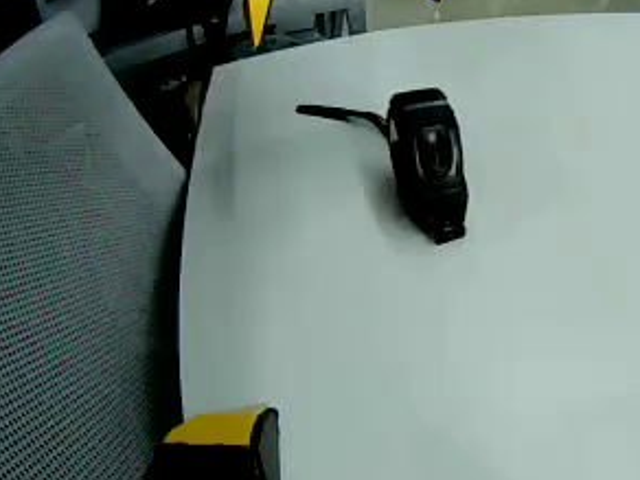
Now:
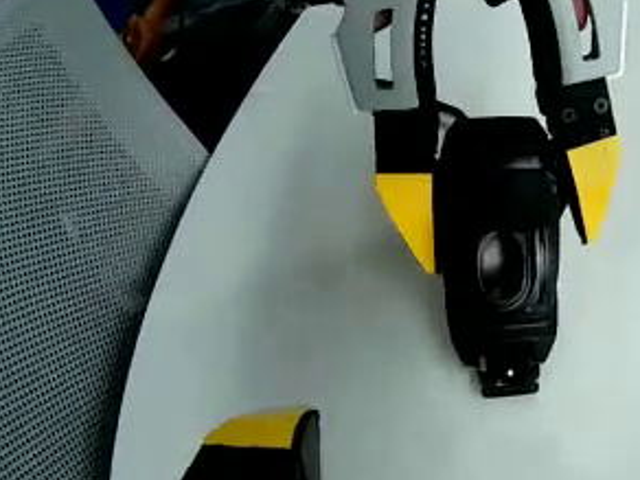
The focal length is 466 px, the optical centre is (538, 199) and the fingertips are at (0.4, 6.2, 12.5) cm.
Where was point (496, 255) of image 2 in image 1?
[434, 137]
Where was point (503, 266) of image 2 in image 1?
[438, 143]
